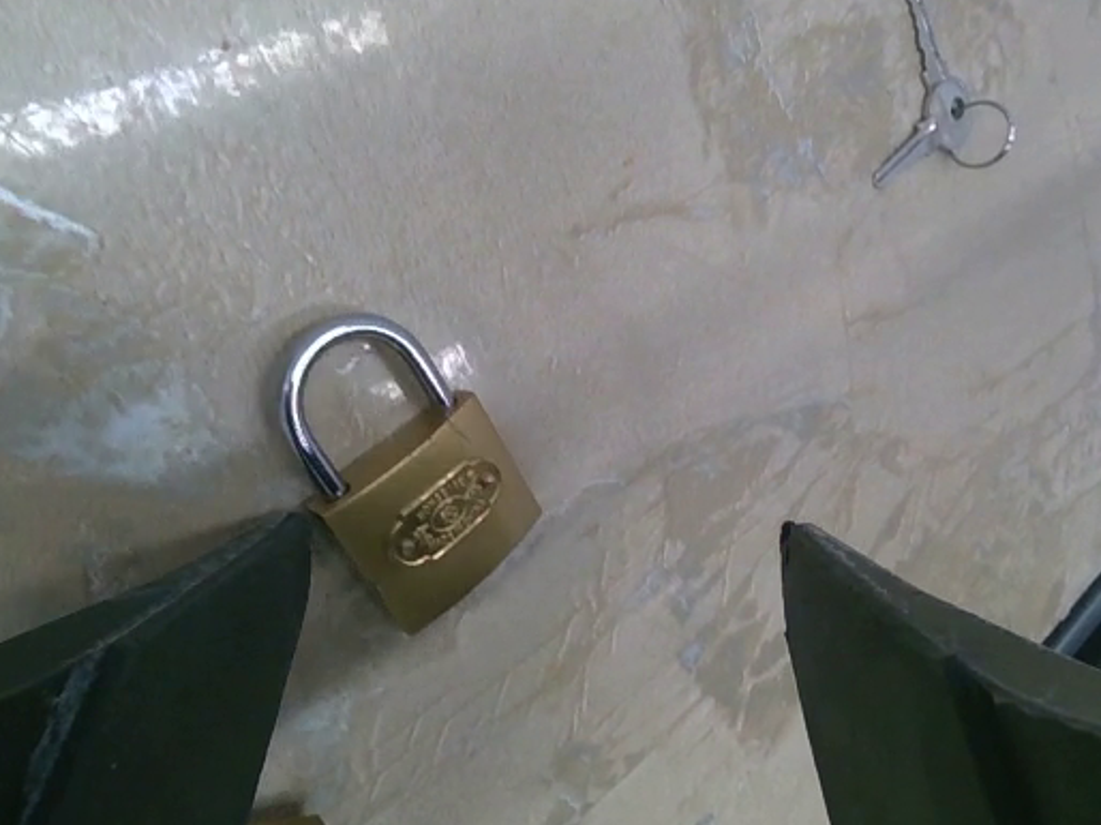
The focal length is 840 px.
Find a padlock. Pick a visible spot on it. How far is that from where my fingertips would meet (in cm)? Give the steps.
Where the fingertips would meet: at (541, 541), depth: about 14.8 cm
Padlock: at (433, 504), depth: about 15.6 cm
Ahead = object depth - fingertip depth = 15.6 - 14.8 = 0.8 cm
Right of the fingertips: about -2.1 cm
Down from the fingertips: about -0.6 cm
Distance = sqrt(ahead^2 + right^2 + down^2) = sqrt(0.8^2 + (-2.1)^2 + (-0.6)^2) = 2.3 cm
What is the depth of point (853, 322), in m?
0.24
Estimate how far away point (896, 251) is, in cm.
24.3
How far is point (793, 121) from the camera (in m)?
0.21
